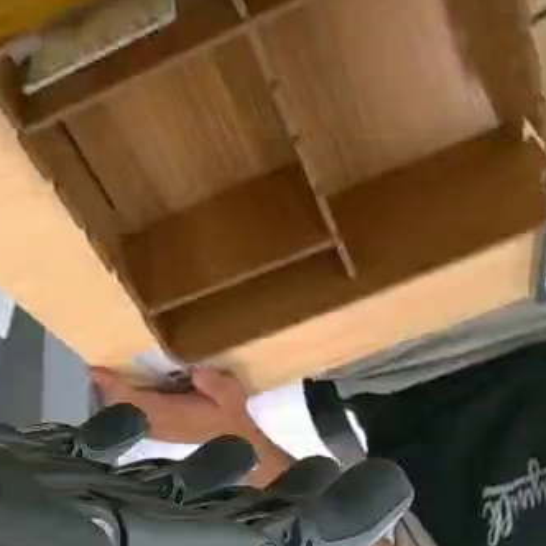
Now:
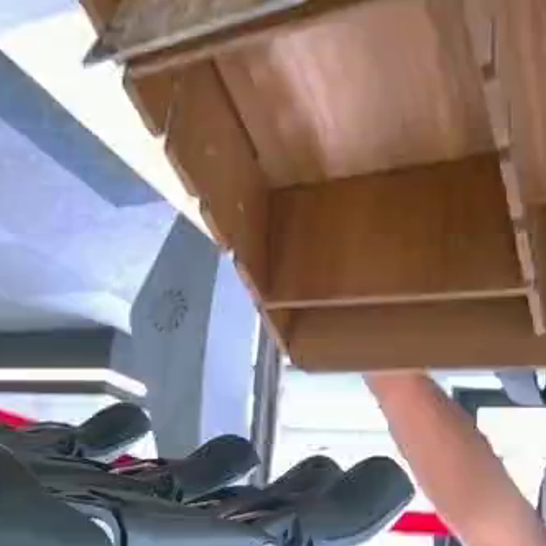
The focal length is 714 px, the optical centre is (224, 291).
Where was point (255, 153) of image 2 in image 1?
[112, 204]
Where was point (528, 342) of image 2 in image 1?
[347, 288]
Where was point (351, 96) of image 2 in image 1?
[177, 142]
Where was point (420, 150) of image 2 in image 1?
[234, 174]
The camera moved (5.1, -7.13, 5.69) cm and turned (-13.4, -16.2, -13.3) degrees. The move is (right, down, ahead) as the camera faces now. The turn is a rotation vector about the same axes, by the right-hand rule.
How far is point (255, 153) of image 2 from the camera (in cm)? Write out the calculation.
Match in image 1: (112, 204)
Lens distortion: small
Corrected for the turn = (112, 204) rotated by (13.4, 16.2, 13.3) degrees = (359, 25)
Shift in y = 25 - 153 = -128 px
Pixels from centre = 25 - 291 = -266 px
Depth = (focal length × move down - pixels from centre × move ahead) / shift = (714 × (-7.13) - (-266) × 5.69) / (-128) = (-5090.82 - (-1513.54)) / (-128) = -3577.28 / (-128) = 27.9 cm
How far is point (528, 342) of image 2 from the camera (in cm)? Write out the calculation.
Match in image 1: (347, 288)
Lens distortion: small
Corrected for the turn = (347, 288) rotated by (13.4, 16.2, 13.3) degrees = (595, 168)
Shift in y = 168 - 342 = -174 px
Pixels from centre = 168 - 291 = -123 px
Depth = (focal length × move down - pixels from centre × move ahead) / shift = (714 × (-7.13) - (-123) × 5.69) / (-174) = (-5090.82 - (-699.87)) / (-174) = -4390.95 / (-174) = 25.2 cm
